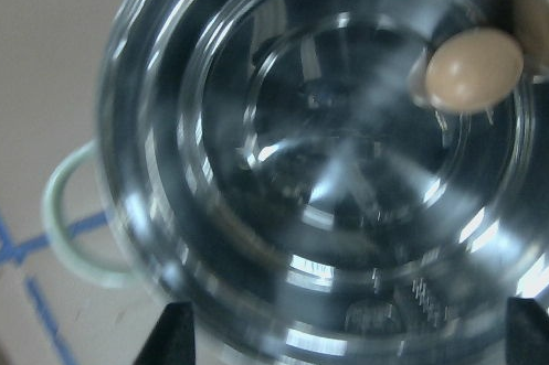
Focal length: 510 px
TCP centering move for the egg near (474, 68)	right by 3.0 in; up by 3.0 in
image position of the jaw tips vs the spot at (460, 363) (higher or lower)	higher
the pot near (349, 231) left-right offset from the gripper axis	right by 0.5 in
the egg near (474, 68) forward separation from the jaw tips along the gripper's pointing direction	4.7 in
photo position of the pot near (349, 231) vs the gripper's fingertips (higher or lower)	higher
